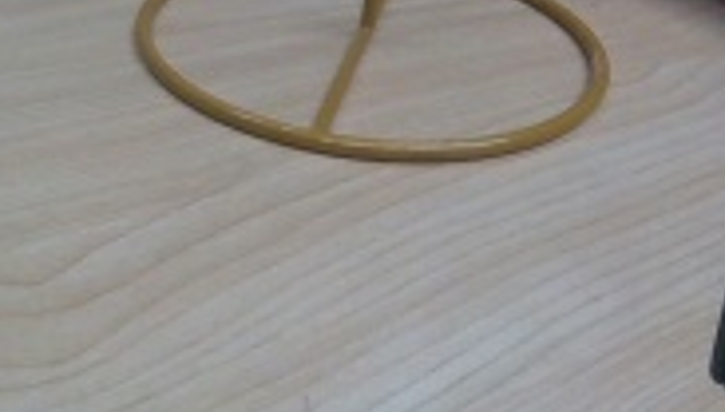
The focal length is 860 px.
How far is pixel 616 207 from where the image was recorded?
240 mm

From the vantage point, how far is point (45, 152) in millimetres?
227

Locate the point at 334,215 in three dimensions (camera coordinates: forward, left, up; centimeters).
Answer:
(22.1, 0.8, -0.2)

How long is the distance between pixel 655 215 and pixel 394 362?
0.094m

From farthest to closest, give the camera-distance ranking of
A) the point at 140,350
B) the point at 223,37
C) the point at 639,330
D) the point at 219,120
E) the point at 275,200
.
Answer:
the point at 223,37
the point at 219,120
the point at 275,200
the point at 639,330
the point at 140,350

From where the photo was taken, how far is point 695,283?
0.218m

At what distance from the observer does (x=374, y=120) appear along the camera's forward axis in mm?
261

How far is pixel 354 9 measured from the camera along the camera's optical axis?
1.064 feet

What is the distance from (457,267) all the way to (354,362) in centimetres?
4.2

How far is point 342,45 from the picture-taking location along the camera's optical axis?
0.301 meters

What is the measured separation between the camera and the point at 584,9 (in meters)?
0.351

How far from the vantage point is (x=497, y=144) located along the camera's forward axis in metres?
0.253

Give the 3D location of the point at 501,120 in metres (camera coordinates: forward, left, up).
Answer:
(0.270, -0.041, 0.026)

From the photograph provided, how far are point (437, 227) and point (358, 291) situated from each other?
0.110 feet

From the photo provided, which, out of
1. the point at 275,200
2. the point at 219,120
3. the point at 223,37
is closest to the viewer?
the point at 275,200

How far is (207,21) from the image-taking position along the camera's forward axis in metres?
0.303

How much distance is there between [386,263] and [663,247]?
72 mm

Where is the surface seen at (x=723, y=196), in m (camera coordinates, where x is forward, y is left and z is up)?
(0.252, -0.097, 0.003)

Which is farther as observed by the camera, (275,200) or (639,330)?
(275,200)

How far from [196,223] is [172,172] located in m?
0.024

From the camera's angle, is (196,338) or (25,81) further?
(25,81)

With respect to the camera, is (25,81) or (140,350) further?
(25,81)

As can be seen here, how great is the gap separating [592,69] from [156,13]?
151 mm
